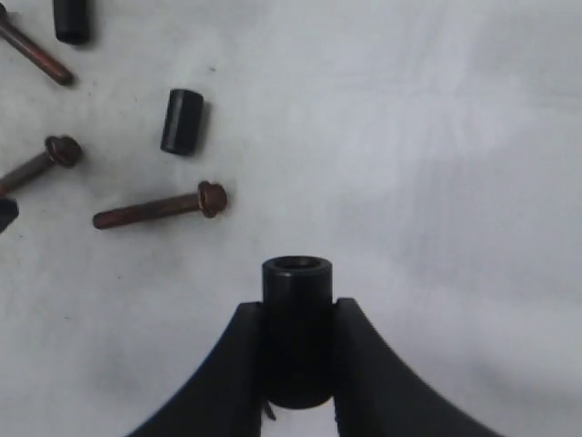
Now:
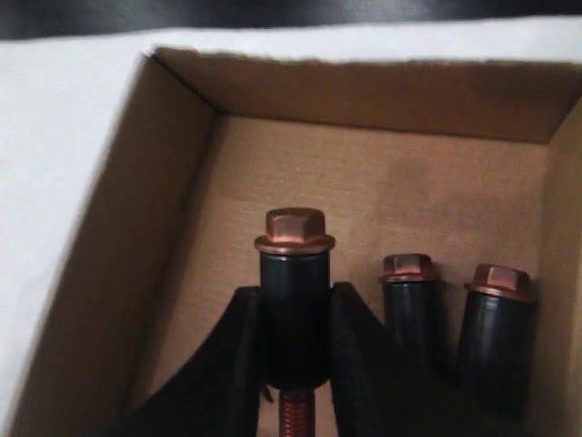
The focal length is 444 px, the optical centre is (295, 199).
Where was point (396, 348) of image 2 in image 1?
on the gripper
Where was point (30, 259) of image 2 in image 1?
out of view
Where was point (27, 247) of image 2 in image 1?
out of view
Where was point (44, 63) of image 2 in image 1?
out of view
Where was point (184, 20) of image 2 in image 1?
out of view
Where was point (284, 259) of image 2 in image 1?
moved
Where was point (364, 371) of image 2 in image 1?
on the gripper
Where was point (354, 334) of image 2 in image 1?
on the gripper
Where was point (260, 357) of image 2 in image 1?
on the gripper
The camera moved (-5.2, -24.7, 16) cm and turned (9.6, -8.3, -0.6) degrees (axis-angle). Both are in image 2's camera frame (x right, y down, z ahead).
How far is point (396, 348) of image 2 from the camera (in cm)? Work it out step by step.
In image 1: it moves with the camera, so can't triangulate
Estimated depth ≈ 9.0 cm
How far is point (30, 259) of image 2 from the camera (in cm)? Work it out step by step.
In image 1: out of view, so can't triangulate
Estimated depth ≈ 19.7 cm
